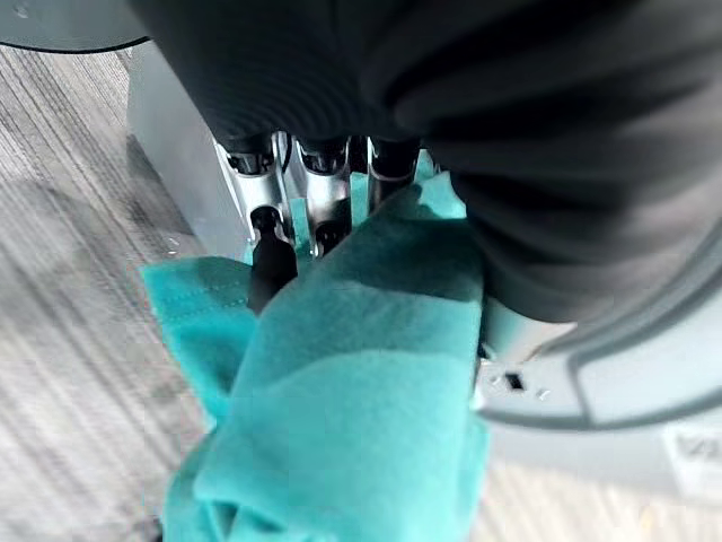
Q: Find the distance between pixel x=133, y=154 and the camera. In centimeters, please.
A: 49.7 cm
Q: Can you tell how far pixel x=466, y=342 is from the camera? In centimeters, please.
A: 9.0 cm
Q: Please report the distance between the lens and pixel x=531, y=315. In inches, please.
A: 3.5 in
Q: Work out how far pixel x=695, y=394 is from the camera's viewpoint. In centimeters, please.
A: 21.1 cm
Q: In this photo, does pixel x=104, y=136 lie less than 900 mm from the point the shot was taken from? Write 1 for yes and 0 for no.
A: 1
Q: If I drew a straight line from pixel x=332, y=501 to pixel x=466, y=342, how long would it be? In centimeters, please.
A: 4.7 cm
